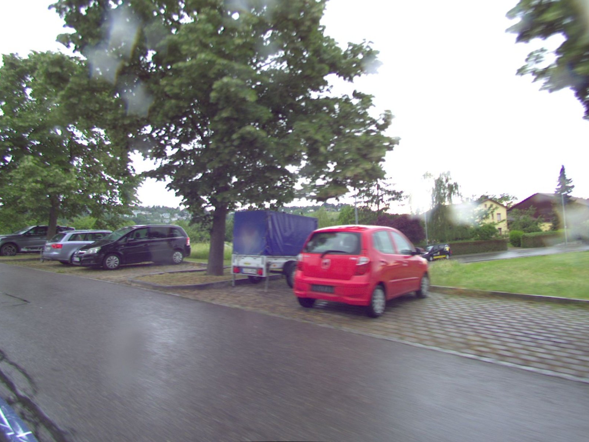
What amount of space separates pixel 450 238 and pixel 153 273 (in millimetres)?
46232

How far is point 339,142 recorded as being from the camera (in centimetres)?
832

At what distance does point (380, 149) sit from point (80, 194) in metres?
14.7

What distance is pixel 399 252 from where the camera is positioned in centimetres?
695

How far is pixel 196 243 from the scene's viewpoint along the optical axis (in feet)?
63.0

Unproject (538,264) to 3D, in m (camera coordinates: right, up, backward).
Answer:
(22.29, -3.84, -34.10)

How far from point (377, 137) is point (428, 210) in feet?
148

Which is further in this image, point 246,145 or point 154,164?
point 154,164

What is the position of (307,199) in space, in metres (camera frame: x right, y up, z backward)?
(0.27, 0.43, -7.64)

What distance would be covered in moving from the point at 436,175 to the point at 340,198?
48.8 metres

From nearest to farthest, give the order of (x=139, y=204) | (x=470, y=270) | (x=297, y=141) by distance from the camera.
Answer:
(x=297, y=141) < (x=470, y=270) < (x=139, y=204)

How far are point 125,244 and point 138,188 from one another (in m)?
7.63

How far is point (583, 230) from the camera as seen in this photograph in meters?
60.8

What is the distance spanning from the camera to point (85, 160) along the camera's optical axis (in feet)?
64.4

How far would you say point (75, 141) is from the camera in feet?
61.4

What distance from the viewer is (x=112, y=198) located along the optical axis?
22.4 meters

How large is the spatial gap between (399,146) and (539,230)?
60.3 metres

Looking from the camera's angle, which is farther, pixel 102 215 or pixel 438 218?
pixel 438 218

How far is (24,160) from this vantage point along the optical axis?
16879 millimetres

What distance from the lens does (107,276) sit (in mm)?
11830

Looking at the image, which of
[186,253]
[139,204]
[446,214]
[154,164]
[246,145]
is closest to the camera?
[246,145]

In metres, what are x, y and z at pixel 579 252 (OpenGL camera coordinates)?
(33.68, -3.65, -44.28)
